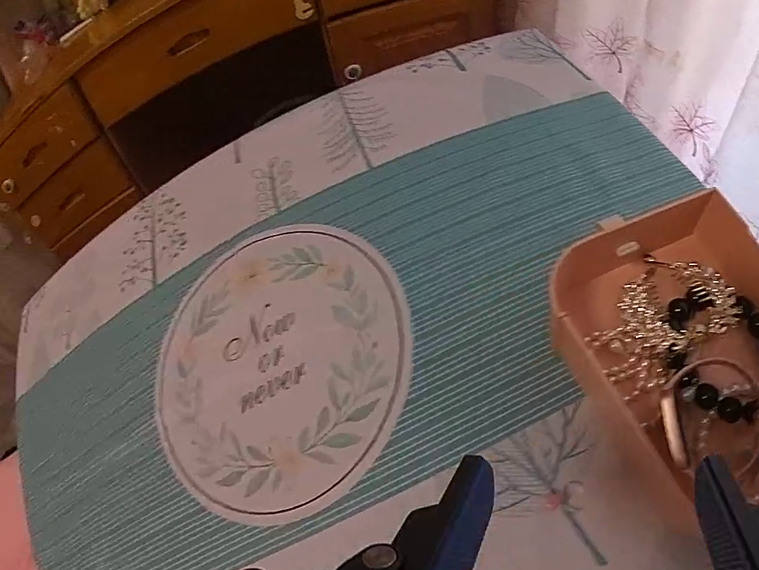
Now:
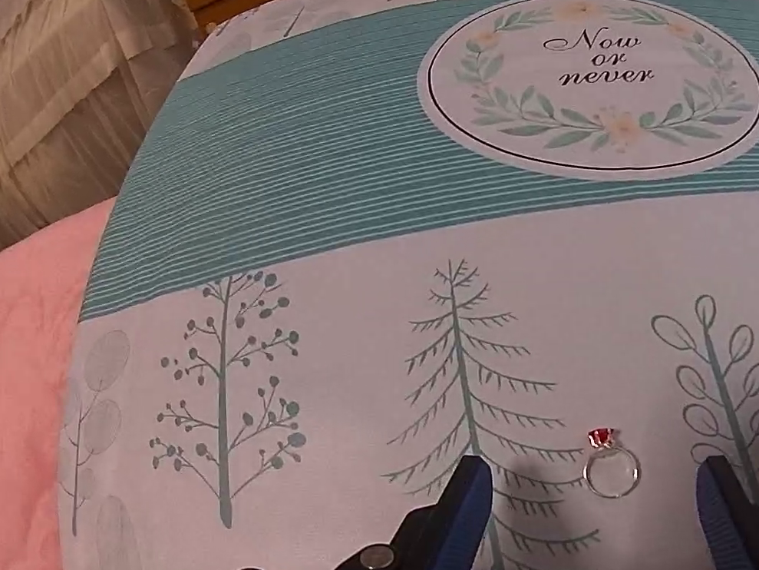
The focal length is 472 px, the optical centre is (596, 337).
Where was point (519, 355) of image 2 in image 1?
out of view
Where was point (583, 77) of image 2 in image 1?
[255, 396]
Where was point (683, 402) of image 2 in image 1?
out of view
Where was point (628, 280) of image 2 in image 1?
out of view
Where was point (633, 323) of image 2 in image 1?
out of view
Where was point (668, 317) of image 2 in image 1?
out of view
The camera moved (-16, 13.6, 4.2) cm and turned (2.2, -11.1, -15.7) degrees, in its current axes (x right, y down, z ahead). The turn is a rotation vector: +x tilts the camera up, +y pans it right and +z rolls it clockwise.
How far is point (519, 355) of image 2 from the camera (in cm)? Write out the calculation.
Same point in image 1: out of view, so can't triangulate
Estimated depth ≈ 15.9 cm
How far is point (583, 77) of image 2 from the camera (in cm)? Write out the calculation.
Same point in image 1: (255, 396)
Lens distortion: too large to triangulate
Estimated depth ≈ 23.0 cm
